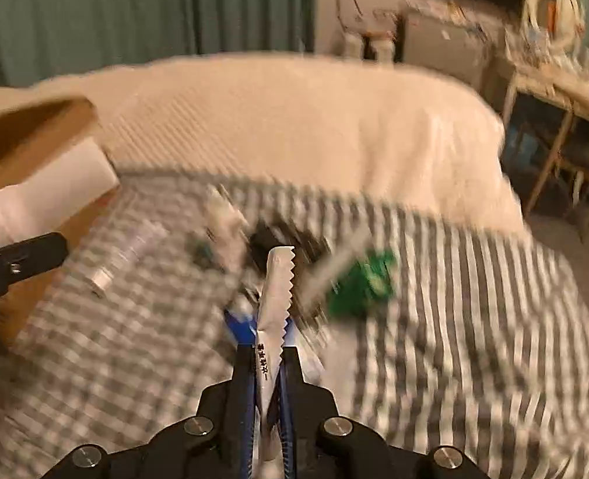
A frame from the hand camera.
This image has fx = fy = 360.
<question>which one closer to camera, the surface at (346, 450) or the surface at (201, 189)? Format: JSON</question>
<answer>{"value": "surface at (346, 450)"}</answer>
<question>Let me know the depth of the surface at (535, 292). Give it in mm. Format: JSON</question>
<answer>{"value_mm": 317}</answer>
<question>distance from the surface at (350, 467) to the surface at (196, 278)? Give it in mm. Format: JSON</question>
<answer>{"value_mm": 305}</answer>
